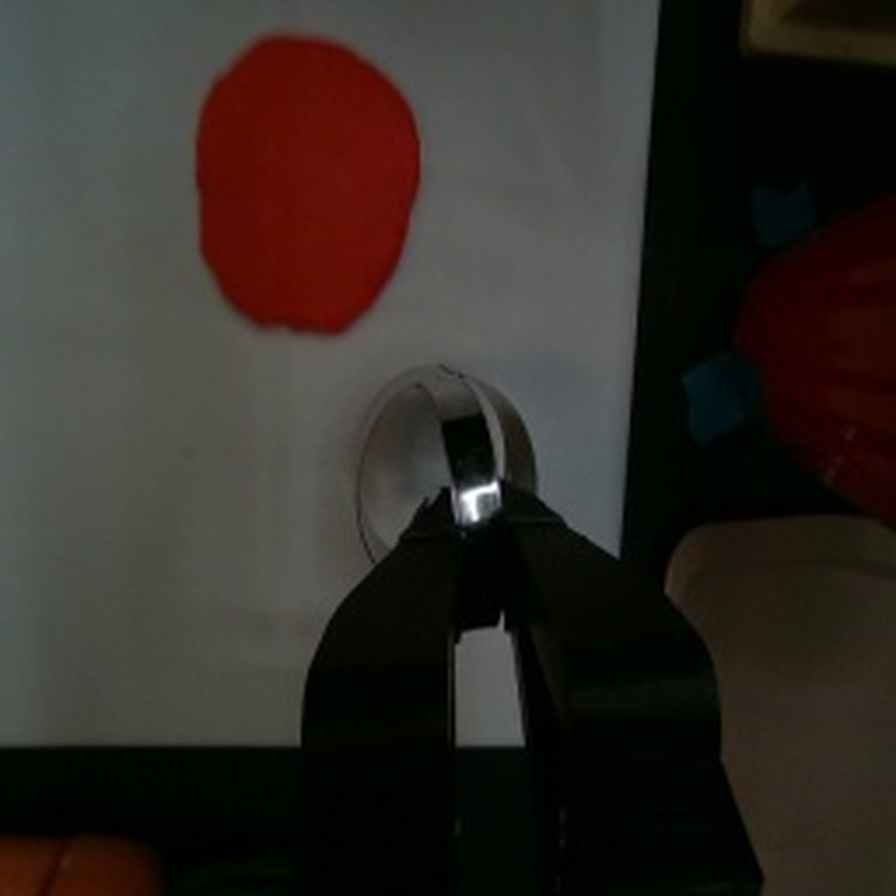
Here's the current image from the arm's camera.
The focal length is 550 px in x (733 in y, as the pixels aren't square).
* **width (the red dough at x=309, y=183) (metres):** 0.080
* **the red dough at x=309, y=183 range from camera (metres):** 0.199
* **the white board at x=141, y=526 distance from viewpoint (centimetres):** 21.0
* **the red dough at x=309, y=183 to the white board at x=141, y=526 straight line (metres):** 0.118
